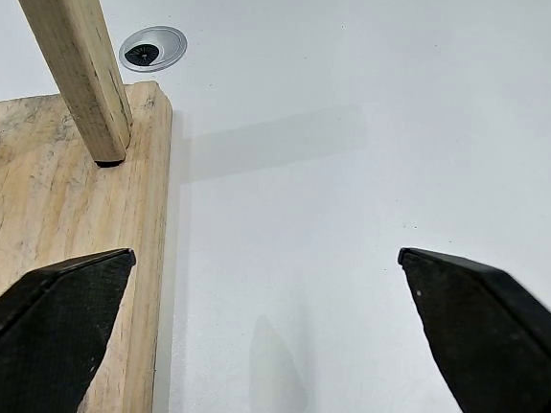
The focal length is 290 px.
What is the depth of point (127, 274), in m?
0.096
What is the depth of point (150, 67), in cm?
24.3
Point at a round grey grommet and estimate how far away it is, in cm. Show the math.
Location: (155, 48)
Opposite edges: (120, 48), (185, 48)
Span in pixels = 185 - 120 = 65 px
Physical span ≈ 5.9 cm
Distance from the camera = focal length × physical span / span in pixels = 290 × 5.9 / 65 = 26.3 cm
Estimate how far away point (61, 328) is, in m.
0.067
